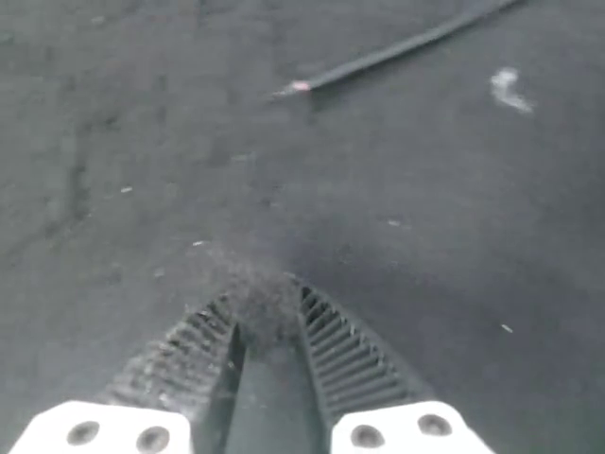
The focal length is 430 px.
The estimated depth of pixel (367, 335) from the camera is 10 cm.
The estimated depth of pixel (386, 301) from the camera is 13 cm.
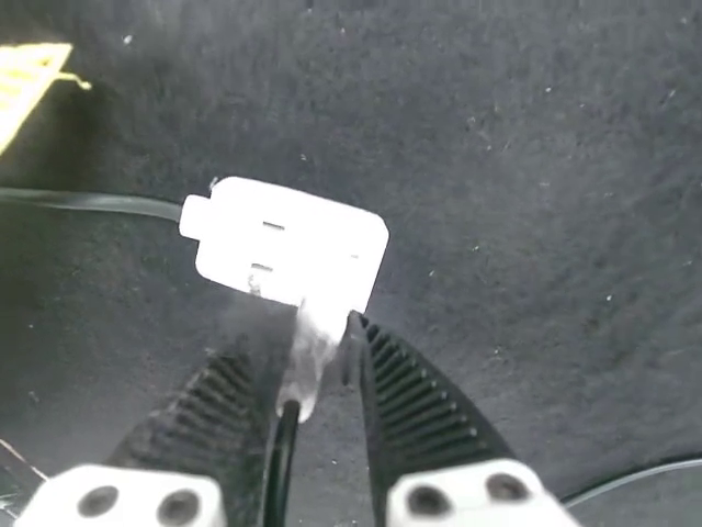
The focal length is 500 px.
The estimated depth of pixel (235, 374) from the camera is 11 cm.
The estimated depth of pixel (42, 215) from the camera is 15 cm.
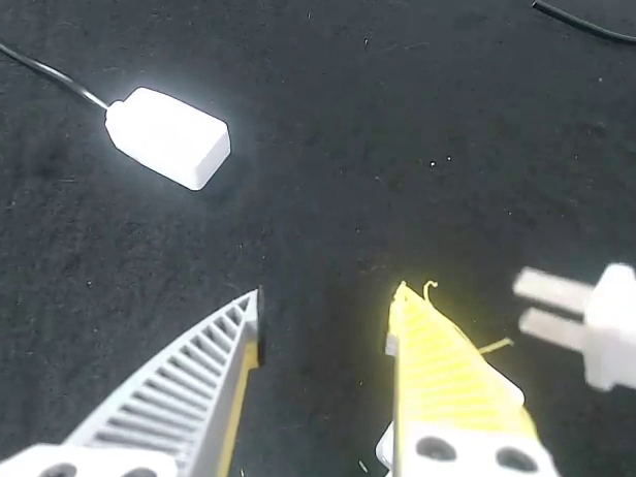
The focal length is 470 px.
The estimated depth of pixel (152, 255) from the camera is 20 cm.
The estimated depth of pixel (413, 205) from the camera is 22 cm.
